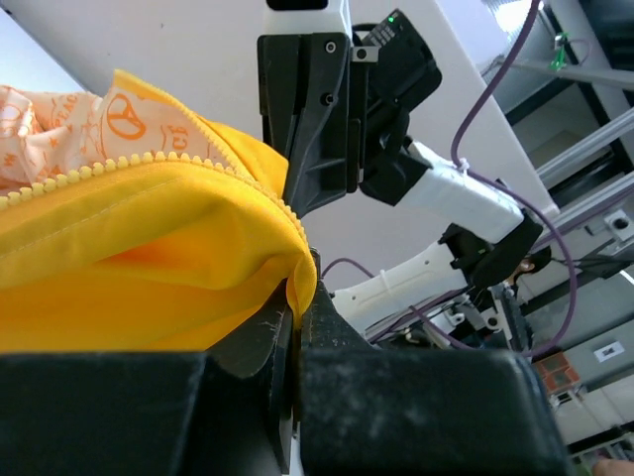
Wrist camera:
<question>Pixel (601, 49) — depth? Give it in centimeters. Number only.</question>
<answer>324</answer>
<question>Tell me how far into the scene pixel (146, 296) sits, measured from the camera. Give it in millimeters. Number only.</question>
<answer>138</answer>
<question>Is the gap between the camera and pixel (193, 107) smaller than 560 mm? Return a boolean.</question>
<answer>False</answer>
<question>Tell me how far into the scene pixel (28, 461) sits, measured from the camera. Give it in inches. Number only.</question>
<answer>1</answer>
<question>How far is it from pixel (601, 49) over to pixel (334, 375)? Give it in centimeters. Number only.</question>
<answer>430</answer>
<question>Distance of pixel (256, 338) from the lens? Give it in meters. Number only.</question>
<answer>0.09</answer>
